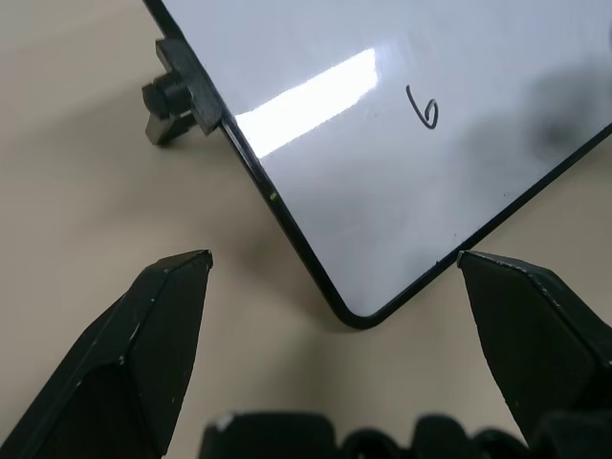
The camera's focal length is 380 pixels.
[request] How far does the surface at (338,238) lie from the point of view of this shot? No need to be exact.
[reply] 13 centimetres
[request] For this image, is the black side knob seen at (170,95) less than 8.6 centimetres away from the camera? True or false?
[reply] false
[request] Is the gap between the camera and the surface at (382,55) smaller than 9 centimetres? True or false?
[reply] false
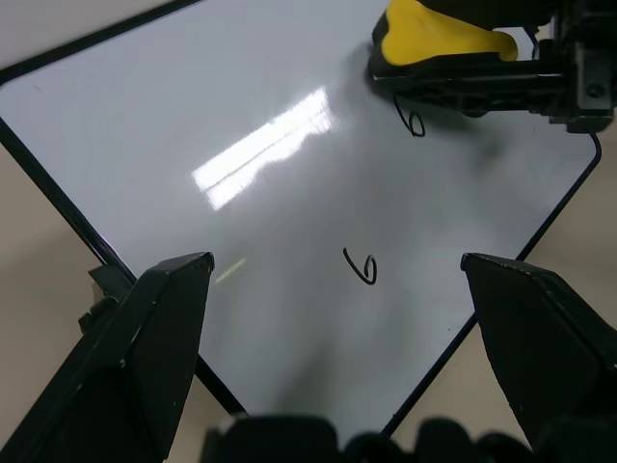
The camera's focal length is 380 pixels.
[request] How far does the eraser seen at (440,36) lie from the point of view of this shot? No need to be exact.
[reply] 16 centimetres
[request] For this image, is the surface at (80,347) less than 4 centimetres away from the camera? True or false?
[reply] false
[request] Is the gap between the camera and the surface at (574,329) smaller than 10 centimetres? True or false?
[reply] true
